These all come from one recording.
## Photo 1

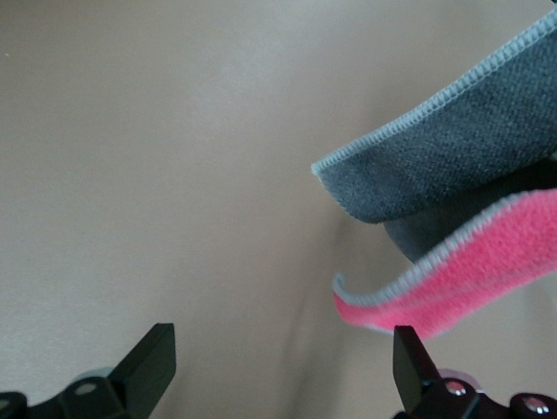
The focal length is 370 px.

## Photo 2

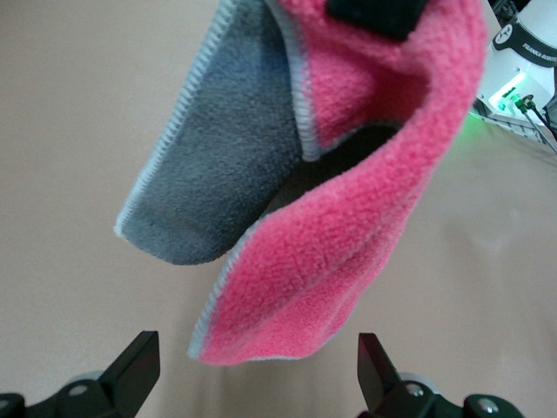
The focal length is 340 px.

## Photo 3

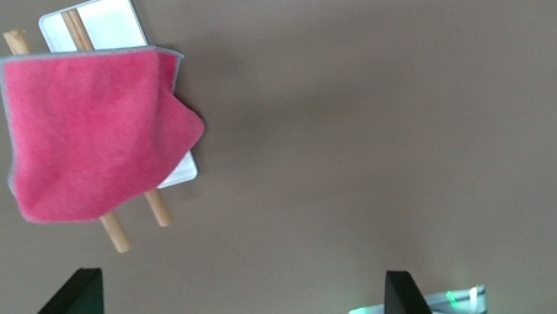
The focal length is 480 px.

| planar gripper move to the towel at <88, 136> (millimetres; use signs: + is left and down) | 166, -1 |
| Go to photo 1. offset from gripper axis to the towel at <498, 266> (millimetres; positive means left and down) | -94, -30 |
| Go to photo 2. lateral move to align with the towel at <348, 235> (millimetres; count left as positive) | -29 |
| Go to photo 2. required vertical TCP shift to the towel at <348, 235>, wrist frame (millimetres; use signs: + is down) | -62 |
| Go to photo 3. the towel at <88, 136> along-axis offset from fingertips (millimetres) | 280 |
